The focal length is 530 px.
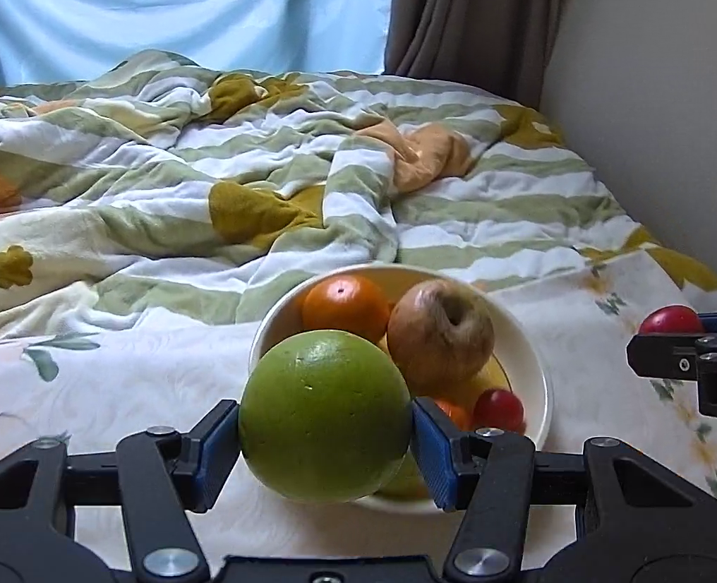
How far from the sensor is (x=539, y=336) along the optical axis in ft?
1.350

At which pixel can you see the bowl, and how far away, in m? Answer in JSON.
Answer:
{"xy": [535, 370], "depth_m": 0.344}

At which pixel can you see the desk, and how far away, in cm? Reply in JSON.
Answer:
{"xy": [101, 392], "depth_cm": 32.2}

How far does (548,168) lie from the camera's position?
0.974m

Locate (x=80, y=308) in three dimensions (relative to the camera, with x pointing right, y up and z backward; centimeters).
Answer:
(-35.1, -2.2, -60.2)

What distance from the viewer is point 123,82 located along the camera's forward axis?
102.6cm

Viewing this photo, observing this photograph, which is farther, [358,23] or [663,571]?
[358,23]

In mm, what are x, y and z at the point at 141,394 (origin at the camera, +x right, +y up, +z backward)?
(-144, -69, -327)

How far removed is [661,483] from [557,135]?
46.72 inches

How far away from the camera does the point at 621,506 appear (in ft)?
0.242

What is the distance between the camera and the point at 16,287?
0.594 m

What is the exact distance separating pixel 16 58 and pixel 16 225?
35.55 inches

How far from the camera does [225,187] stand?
732 mm

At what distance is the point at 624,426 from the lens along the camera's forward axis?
35.2 centimetres

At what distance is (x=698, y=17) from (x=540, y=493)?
1097 millimetres

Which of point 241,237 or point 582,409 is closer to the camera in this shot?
point 582,409

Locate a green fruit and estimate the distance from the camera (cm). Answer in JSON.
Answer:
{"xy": [325, 425], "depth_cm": 12.3}

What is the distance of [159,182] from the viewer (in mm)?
757

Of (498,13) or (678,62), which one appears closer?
(678,62)

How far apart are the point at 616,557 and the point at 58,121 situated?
37.32 inches
